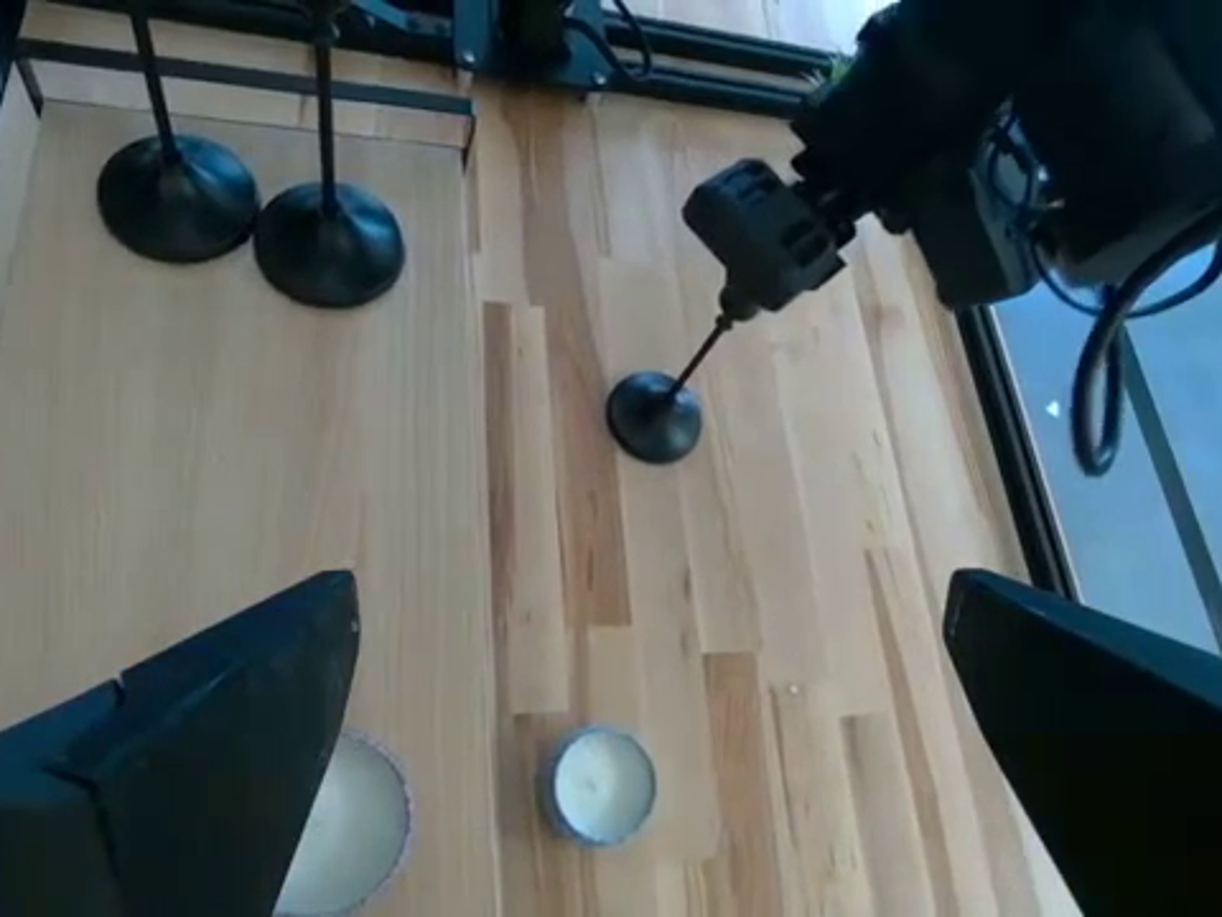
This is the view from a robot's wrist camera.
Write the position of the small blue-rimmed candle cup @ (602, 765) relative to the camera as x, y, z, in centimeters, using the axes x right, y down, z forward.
0.6, 17.1, 45.7
